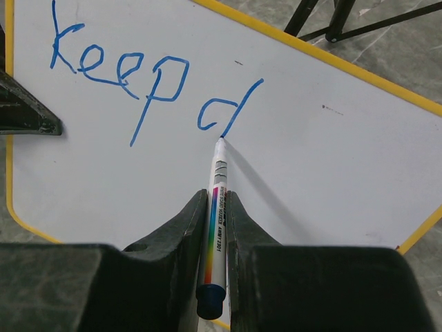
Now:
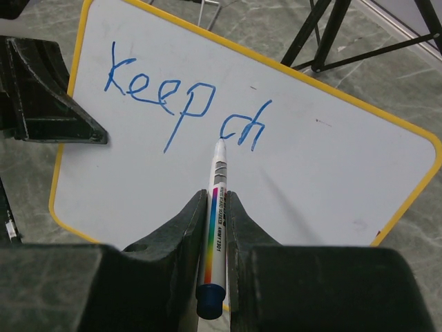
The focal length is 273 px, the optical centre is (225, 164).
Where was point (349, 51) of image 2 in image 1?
[374, 15]
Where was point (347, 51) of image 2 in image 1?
[371, 15]
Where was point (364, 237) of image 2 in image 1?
hidden
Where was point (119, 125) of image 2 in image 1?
[74, 112]
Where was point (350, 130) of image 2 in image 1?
[371, 122]
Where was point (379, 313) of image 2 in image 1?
on the gripper
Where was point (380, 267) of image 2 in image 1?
on the gripper
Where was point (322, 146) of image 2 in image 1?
[331, 142]
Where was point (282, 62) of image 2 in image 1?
[285, 29]
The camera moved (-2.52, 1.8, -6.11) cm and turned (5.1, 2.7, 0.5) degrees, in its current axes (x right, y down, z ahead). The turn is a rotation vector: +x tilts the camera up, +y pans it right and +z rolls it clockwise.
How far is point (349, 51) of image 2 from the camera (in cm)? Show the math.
Same point in image 1: (374, 15)
Lens distortion: small
Without the rotation = (374, 15) rotated by (-5.1, -2.7, -0.5) degrees = (351, 47)
Parallax in y = 47 - 51 = -4 px, too small to triangulate
Depth by eye ≈ 47.8 cm
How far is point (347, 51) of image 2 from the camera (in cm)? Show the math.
Same point in image 1: (371, 15)
Lens distortion: small
Without the rotation = (371, 15) rotated by (-5.1, -2.7, -0.5) degrees = (348, 47)
Parallax in y = 47 - 51 = -4 px, too small to triangulate
Depth by eye ≈ 47.8 cm
